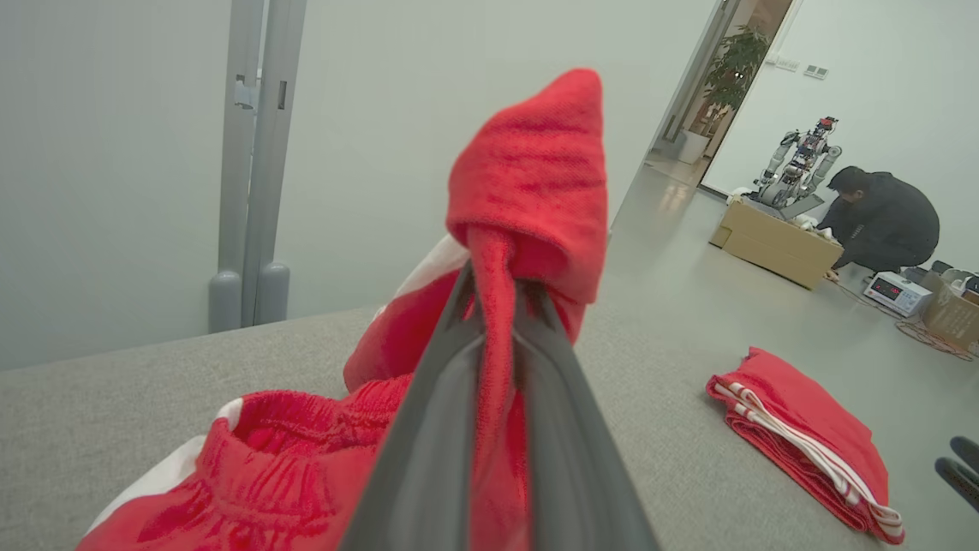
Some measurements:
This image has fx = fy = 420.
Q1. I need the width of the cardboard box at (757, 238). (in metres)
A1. 0.3

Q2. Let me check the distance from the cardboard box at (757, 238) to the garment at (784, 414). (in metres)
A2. 2.3

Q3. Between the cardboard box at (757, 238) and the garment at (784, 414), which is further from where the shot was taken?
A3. cardboard box

